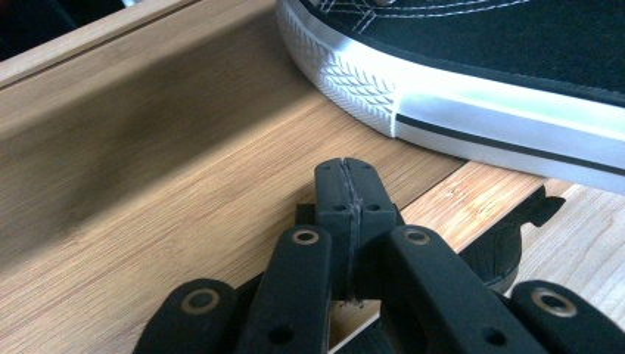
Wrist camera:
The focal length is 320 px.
(1) From where this photo was taken, how far away is point (345, 310) in centimeters?
Solution: Roughly 8.2cm.
(2) From where this photo was taken, how far away is point (36, 220) in centimeters?
Solution: Maybe 12.7cm.
(3) Is the camera more than 9.9cm away from point (159, 96)? Answer yes or no.
Solution: Yes
(4) What depth would a depth sensor at the camera report for point (381, 83) in centimeters?
Solution: I'd say 12.0cm.
(5) depth of point (44, 106)
Give it in centimeters.
Solution: Around 16.4cm.
(6) Along the viewing direction, how far away is point (210, 43) in centimeters?
Solution: Somewhere near 17.7cm.
